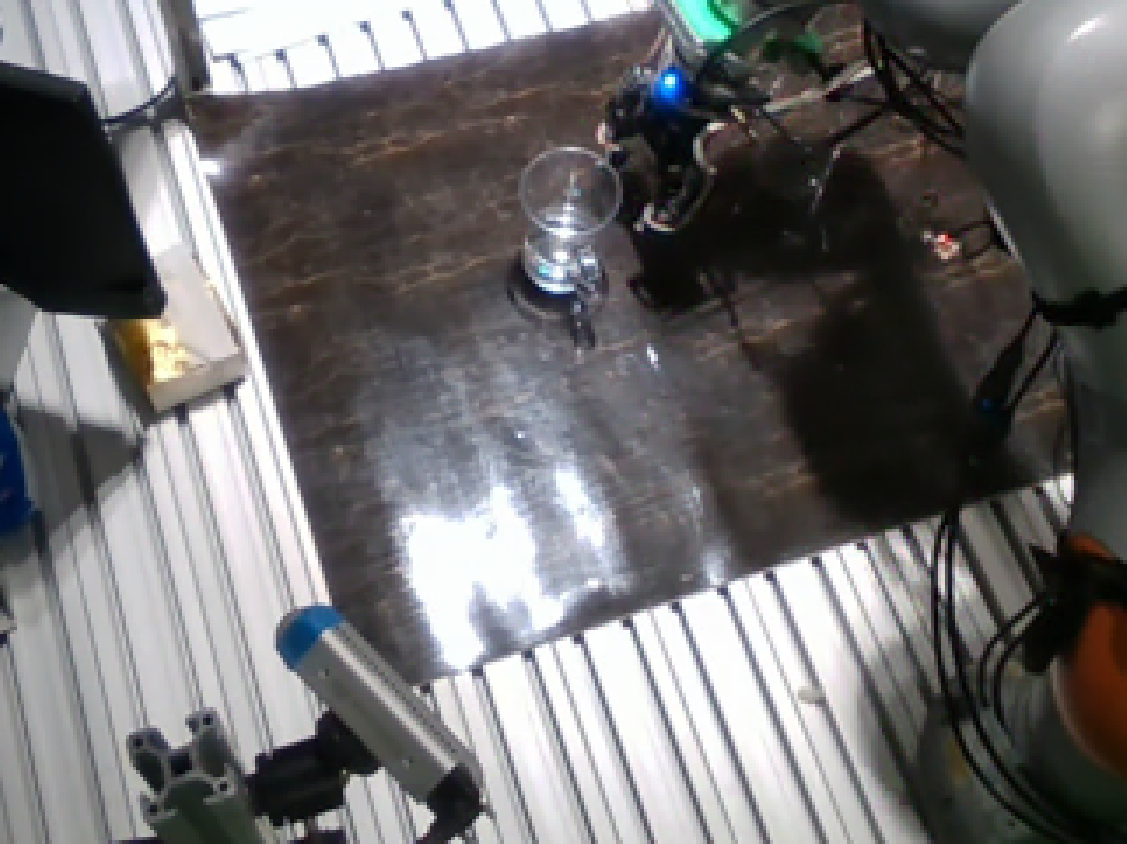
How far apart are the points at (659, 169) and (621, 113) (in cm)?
8.8
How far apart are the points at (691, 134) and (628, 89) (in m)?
0.10
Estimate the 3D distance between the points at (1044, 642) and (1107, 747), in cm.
7.3
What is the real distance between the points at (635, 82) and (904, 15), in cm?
42.3
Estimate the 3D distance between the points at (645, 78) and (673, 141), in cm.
7.6
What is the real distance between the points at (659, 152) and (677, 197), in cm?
4.5
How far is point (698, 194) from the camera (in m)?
1.39
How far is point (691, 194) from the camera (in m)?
1.38
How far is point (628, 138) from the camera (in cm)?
146.2
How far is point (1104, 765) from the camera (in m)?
0.97
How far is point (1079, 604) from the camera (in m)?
0.97
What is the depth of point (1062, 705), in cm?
98.2
